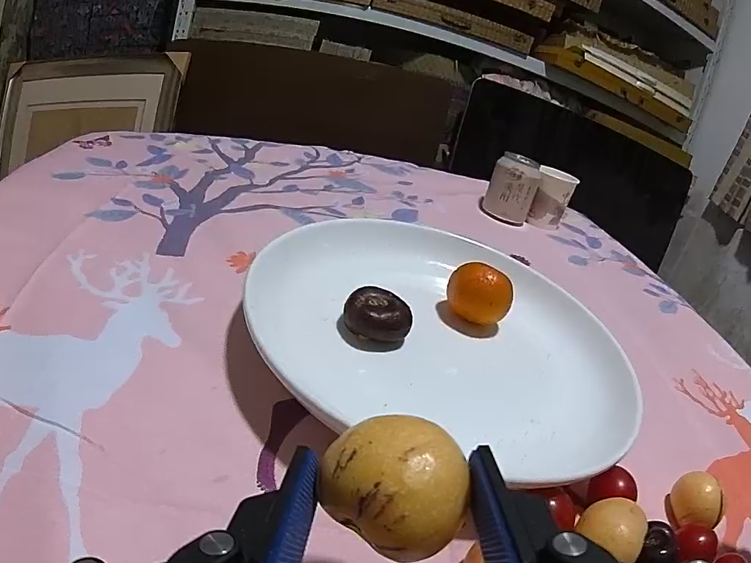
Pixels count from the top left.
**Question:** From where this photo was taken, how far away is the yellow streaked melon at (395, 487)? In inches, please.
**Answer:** 4.0 inches or so.

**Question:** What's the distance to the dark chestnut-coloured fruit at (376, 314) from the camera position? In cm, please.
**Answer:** 26.1 centimetres.

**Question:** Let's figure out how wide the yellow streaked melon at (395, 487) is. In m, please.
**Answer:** 0.039 metres

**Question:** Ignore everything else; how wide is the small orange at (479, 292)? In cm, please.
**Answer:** Just about 4.6 centimetres.

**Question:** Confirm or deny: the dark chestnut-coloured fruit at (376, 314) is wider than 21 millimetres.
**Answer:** Yes.

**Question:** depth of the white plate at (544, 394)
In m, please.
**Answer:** 0.278 metres or so.

